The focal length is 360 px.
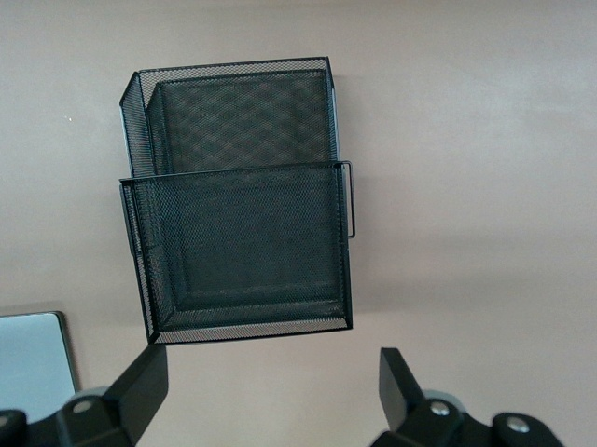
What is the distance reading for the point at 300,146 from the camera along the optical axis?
54.0cm

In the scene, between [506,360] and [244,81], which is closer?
[244,81]

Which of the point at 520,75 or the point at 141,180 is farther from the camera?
the point at 520,75

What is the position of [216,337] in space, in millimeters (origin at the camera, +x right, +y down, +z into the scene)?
(-100, 135, 430)

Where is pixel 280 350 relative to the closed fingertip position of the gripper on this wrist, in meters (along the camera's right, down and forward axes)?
(-0.023, 0.148, 0.432)

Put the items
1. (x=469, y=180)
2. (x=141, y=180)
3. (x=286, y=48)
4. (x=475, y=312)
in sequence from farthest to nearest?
1. (x=475, y=312)
2. (x=469, y=180)
3. (x=286, y=48)
4. (x=141, y=180)

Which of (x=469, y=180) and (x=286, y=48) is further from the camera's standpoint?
(x=469, y=180)

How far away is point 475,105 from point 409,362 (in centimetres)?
42.4

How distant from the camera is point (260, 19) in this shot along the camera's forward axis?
510 millimetres

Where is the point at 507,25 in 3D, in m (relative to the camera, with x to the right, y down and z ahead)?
(0.300, -0.289, 0.517)

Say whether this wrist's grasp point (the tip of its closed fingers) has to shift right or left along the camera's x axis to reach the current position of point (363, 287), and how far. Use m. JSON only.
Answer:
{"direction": "right", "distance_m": 0.111}

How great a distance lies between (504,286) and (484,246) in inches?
3.06

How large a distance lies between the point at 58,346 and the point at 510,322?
74.3 cm

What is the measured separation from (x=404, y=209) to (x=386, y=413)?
0.452m

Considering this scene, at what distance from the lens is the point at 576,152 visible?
550mm

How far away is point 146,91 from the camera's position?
0.471 metres

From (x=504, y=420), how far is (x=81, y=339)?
0.654m

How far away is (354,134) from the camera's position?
54.0cm

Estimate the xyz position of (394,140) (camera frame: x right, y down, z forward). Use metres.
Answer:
(0.140, -0.128, 0.542)

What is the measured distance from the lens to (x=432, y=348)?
601mm

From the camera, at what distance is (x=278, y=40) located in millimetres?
515

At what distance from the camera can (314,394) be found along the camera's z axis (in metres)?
0.611

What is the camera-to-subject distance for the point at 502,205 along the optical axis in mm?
561

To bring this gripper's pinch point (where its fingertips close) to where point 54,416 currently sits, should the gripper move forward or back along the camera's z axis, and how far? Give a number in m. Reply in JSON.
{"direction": "back", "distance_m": 0.058}

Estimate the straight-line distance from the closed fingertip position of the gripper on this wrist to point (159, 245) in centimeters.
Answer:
36.3

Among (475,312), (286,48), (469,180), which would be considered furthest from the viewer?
(475,312)

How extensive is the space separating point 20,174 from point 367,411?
26.47 inches
